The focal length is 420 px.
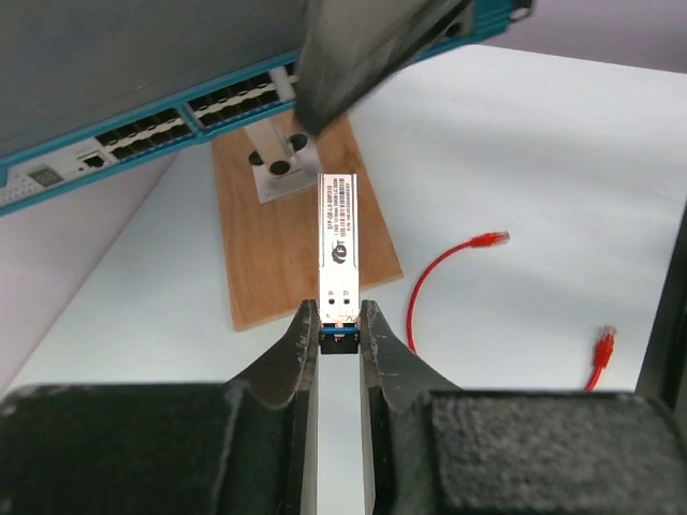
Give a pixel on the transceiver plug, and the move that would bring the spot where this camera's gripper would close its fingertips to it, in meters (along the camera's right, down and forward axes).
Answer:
[337,243], offset (-0.001, -0.023, -0.011)

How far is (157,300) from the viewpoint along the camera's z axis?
578 mm

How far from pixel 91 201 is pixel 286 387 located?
63.1 cm

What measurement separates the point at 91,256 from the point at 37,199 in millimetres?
349

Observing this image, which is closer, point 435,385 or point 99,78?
point 435,385

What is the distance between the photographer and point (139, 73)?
0.283 metres

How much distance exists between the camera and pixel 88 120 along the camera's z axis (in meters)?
0.272

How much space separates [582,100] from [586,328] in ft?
1.055

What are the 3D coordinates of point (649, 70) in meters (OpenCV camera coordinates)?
(0.410, -0.258, 0.563)

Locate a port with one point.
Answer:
(231, 99)

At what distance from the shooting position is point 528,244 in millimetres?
499

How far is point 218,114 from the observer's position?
29.0 cm

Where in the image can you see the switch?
(97, 54)

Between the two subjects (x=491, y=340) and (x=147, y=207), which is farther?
(x=147, y=207)

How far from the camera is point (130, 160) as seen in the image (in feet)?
0.990

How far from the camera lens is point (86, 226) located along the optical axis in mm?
595

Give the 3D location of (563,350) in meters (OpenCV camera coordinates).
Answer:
(0.229, 0.095, 0.443)

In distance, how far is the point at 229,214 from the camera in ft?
1.983

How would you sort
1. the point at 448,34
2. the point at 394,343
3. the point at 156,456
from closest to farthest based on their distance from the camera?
the point at 156,456 < the point at 394,343 < the point at 448,34

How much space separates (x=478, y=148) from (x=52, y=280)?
617 mm
